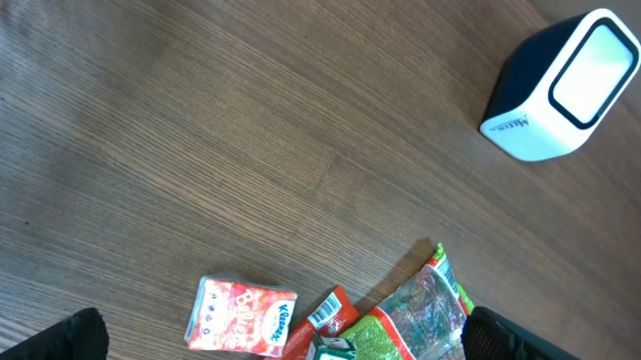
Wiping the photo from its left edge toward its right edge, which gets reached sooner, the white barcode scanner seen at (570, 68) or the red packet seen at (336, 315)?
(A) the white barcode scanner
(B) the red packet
B
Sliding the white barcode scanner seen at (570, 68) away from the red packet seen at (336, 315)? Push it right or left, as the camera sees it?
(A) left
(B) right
B
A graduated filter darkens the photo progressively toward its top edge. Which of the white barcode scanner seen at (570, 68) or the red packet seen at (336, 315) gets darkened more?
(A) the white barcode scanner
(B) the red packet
A
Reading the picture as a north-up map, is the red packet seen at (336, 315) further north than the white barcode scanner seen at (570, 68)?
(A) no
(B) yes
A
